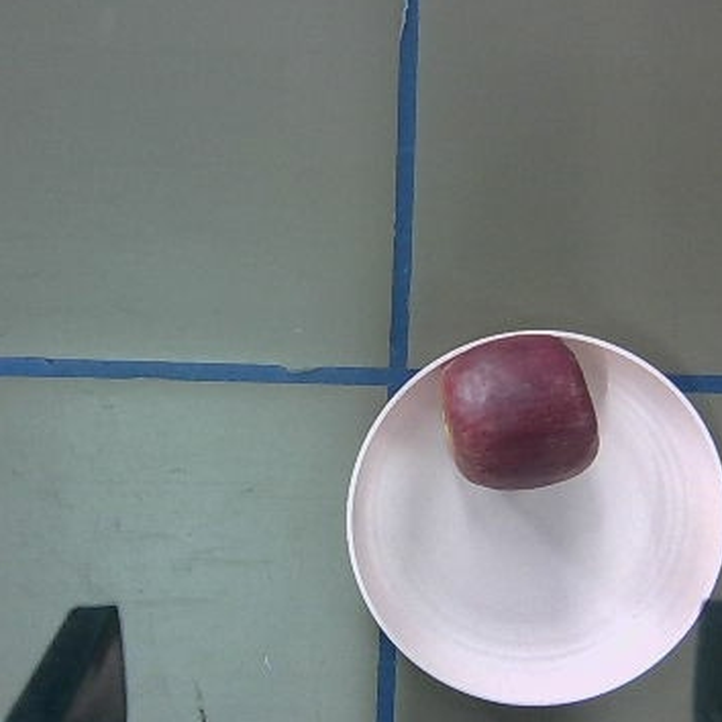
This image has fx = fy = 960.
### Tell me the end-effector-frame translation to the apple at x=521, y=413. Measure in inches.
Right 2.6 inches, down 1.1 inches, forward 11.3 inches.

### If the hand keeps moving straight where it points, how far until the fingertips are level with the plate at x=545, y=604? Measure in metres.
0.342 metres.

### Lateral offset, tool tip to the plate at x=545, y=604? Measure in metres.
Right 0.094 metres.

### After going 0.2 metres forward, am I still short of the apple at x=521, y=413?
Yes.

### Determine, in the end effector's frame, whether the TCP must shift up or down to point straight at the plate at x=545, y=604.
Down.

